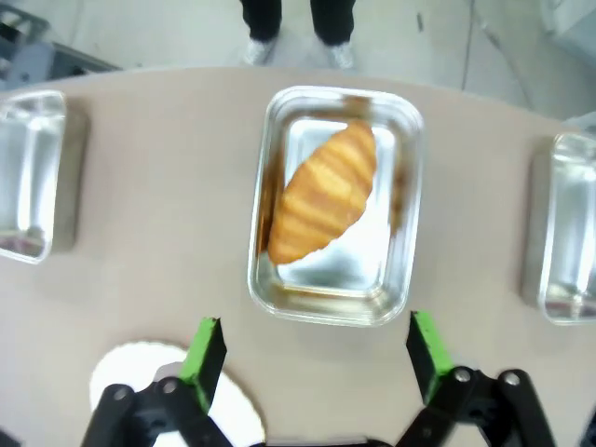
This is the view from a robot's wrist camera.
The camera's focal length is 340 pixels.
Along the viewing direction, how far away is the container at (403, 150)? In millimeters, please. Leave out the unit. 280
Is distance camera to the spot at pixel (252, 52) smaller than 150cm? Yes
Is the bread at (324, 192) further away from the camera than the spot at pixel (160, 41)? No
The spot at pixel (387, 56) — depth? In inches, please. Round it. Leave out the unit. 45
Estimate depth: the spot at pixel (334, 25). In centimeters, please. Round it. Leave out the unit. 96
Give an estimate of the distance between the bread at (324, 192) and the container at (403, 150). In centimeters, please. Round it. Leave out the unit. 8
